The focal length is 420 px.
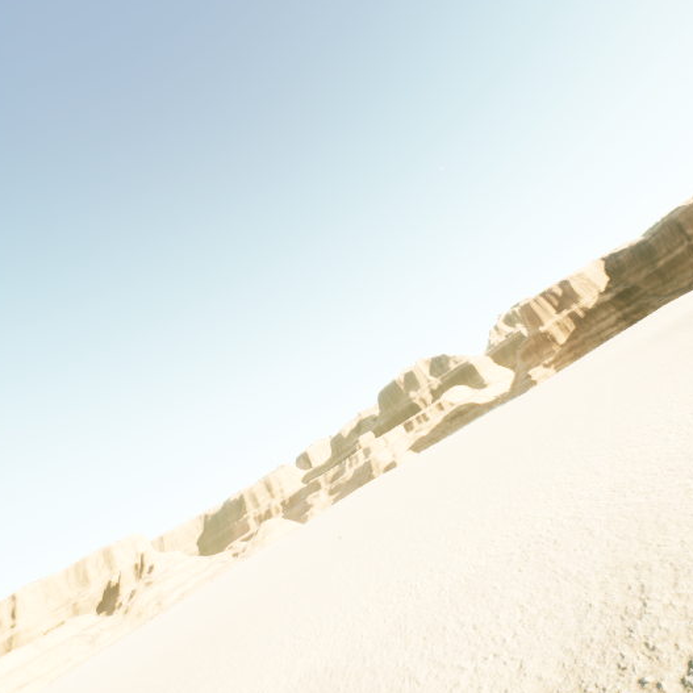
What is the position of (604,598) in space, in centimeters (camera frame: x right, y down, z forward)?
(361, 351, 618)

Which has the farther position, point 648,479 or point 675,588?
point 648,479

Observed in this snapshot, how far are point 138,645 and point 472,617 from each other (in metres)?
54.8

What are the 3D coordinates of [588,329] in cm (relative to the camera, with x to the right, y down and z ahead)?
(4555, -342, 7971)

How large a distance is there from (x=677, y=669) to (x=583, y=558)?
3406 mm

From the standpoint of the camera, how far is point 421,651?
791 cm

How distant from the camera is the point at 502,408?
3007 inches

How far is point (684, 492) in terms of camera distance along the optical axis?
25.4 feet

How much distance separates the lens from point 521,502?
13150mm

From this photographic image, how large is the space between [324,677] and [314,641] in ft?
10.0

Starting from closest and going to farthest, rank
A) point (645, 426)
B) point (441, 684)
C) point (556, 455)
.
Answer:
1. point (441, 684)
2. point (645, 426)
3. point (556, 455)

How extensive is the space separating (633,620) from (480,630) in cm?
271

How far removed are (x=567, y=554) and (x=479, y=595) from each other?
191 cm

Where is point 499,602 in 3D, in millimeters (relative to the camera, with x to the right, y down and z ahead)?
(2738, 4579, 7914)

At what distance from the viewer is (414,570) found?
13.0 meters

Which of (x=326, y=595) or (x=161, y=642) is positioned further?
(x=161, y=642)

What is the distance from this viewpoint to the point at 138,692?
809 inches

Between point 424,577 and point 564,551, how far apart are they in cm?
467

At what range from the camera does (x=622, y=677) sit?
185 inches

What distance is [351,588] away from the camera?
1546 centimetres

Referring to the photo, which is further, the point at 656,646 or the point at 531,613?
the point at 531,613

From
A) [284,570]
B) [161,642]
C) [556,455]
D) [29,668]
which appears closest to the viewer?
[556,455]

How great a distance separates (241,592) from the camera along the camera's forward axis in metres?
37.3
